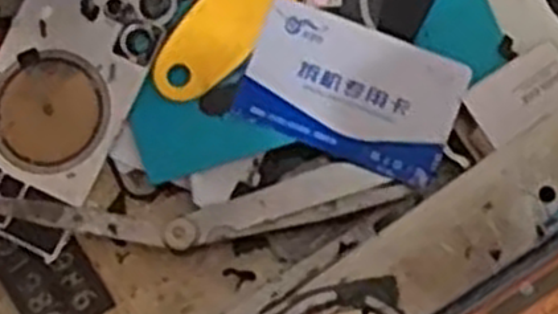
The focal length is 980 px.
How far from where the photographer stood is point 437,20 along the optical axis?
418mm

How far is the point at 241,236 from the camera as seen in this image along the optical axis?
15.76 inches

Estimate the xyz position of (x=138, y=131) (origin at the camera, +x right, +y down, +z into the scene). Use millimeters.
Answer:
(-59, -11, 408)

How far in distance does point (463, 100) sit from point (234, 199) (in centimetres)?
10.1

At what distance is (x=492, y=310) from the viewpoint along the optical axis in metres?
0.269

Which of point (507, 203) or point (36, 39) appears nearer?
point (507, 203)

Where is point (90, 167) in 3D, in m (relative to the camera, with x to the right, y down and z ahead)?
(-0.079, 0.004, 0.406)

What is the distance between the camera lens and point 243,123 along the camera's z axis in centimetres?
40.5

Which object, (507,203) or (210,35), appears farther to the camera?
(210,35)

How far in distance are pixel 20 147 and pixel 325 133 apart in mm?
129

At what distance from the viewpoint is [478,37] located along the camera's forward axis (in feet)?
1.382

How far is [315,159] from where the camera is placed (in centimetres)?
41.0

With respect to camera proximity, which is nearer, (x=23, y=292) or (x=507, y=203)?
(x=507, y=203)

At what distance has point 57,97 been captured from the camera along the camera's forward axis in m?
0.411

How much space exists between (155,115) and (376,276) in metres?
0.128

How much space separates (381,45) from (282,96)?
0.046 meters

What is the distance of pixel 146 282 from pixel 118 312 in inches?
0.64

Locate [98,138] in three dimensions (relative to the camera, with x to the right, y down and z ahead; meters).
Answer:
(-0.076, -0.008, 0.407)

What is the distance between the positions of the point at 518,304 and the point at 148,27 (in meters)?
0.208

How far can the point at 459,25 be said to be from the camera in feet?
1.380

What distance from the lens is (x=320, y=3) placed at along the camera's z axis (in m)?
0.417
